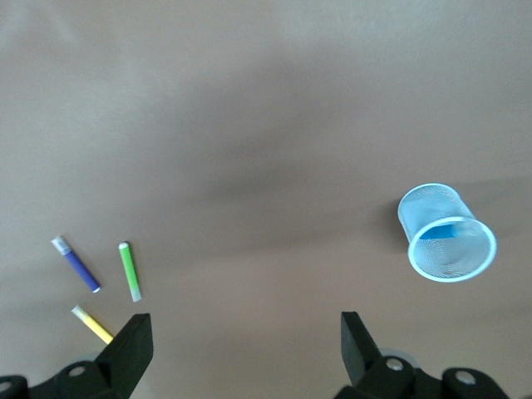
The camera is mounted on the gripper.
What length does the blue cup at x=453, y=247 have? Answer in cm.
12.9 centimetres
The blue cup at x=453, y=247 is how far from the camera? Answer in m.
0.417 metres
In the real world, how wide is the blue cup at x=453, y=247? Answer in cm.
8.7 centimetres
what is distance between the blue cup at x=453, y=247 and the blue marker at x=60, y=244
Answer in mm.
667 millimetres
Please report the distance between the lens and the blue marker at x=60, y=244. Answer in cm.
60.9 centimetres
